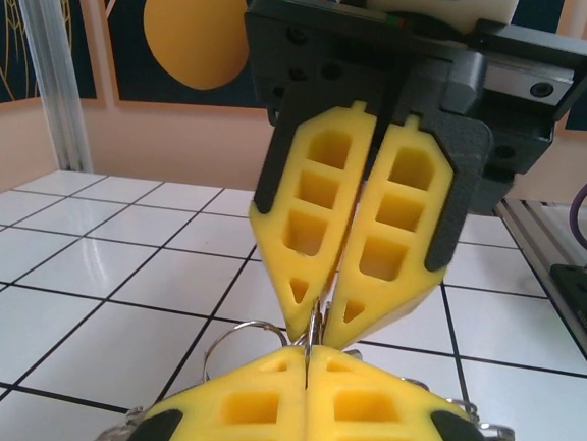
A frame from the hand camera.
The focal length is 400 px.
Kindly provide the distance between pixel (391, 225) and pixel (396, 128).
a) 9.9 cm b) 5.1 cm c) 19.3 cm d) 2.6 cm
d)
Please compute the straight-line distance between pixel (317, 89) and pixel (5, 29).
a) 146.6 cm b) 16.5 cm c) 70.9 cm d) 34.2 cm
c)
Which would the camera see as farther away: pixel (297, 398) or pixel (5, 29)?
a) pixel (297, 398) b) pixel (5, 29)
b)
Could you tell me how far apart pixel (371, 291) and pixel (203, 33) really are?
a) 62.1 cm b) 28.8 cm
a)
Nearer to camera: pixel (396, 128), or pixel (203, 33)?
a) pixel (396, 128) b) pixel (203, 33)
a)
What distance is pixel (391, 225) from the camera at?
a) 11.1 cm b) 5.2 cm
a)
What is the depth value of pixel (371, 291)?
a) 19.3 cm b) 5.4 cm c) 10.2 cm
c)
